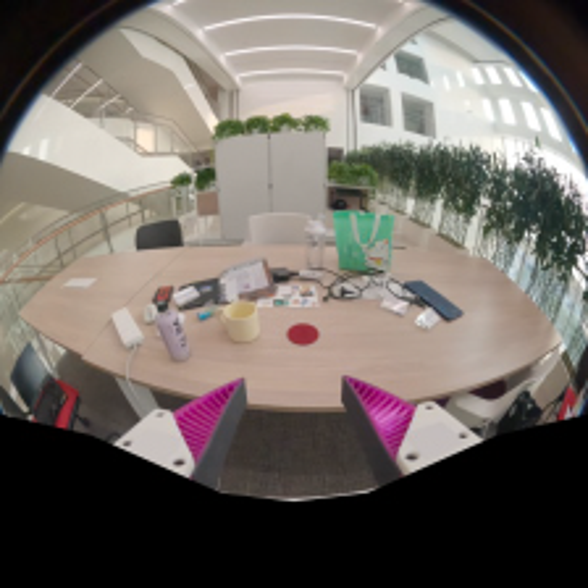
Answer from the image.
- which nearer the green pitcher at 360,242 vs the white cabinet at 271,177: The green pitcher
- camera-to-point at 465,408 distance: 16.9 inches
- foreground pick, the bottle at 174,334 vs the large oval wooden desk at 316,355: The bottle
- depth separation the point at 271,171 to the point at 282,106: 98.4 inches
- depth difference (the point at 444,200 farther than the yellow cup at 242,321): 87.0 inches
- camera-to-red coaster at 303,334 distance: 26.1 inches
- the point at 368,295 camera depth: 32.9 inches
